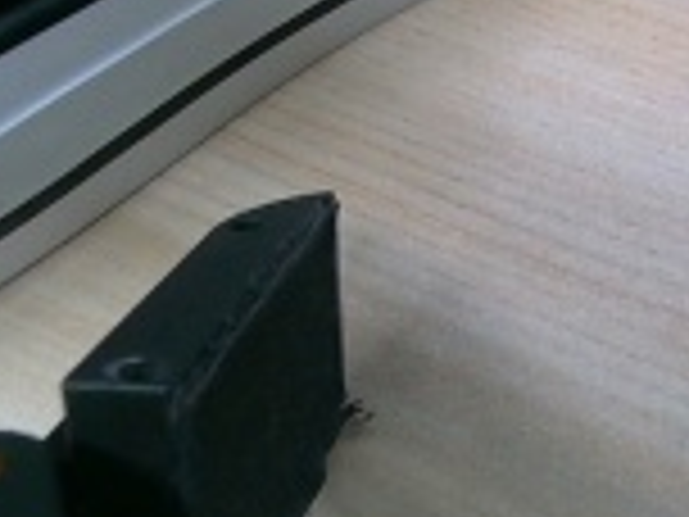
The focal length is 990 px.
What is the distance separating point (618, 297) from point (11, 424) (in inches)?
2.71

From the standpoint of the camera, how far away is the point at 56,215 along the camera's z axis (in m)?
0.122

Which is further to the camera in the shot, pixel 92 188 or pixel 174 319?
pixel 92 188

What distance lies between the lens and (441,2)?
13.2 centimetres

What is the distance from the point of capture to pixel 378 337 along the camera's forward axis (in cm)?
11.5

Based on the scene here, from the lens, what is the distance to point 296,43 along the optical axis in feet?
0.412

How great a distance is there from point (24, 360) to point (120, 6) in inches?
1.68

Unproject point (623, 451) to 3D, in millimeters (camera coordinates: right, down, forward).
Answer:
(30, 21, 104)

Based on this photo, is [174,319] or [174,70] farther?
[174,70]

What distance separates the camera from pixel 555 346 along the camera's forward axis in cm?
11.0

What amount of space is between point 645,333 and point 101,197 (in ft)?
0.216

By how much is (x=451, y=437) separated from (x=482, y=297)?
1.6cm

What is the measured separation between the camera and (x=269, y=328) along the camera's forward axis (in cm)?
7.6

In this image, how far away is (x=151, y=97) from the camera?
0.117 m

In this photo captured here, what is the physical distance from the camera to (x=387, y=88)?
12.8 cm

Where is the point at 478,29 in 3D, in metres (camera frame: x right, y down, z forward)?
(0.018, -0.031, 0.130)

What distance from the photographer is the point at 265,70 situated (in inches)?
4.98

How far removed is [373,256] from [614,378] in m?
0.032

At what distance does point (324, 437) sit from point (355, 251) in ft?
0.109

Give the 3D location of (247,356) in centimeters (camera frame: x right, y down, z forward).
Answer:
(-0.6, 0.7, 7.2)
